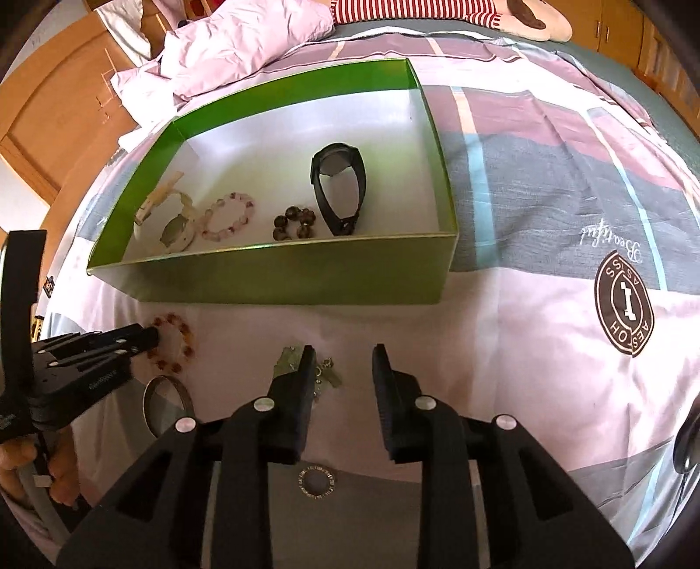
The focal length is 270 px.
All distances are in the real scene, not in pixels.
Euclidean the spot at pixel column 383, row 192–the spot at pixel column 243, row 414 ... 179 millimeters.
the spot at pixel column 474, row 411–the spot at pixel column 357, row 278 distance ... 98 millimeters.
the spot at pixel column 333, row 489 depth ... 121 millimeters.
